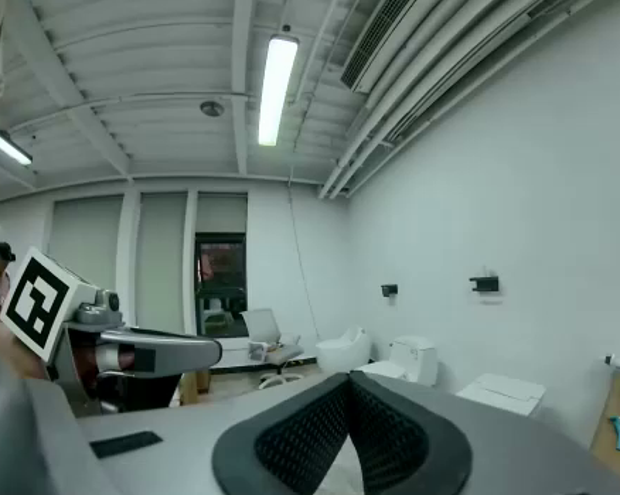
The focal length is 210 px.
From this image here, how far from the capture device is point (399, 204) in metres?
2.084

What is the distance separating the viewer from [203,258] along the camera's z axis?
9.698ft

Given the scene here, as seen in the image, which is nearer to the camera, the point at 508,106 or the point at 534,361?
the point at 534,361

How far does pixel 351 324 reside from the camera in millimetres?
2996

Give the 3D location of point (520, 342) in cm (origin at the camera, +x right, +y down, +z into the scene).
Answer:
(121.0, 54.3, 80.8)

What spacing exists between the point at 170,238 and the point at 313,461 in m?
3.412

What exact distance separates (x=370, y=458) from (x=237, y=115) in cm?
237.3

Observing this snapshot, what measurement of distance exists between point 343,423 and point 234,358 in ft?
9.914

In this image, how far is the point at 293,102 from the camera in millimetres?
1699

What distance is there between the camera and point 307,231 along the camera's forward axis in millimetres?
3198

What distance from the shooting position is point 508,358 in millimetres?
857

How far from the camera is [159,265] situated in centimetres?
275.2

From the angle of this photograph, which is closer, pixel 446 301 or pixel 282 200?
pixel 446 301

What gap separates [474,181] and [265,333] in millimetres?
2526

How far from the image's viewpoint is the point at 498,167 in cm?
102.4

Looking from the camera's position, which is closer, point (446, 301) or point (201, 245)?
point (446, 301)

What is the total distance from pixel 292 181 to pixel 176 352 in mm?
3322

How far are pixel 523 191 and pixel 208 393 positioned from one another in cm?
322.6

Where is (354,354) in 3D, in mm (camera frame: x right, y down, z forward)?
(461, 1167, 2128)

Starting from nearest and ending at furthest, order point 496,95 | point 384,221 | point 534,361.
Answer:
point 534,361 < point 496,95 < point 384,221

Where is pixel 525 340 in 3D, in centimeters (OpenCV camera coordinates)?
(121.8, 51.5, 77.7)

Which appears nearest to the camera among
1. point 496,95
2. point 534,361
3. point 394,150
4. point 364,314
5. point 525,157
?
point 534,361

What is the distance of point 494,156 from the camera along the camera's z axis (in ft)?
3.453
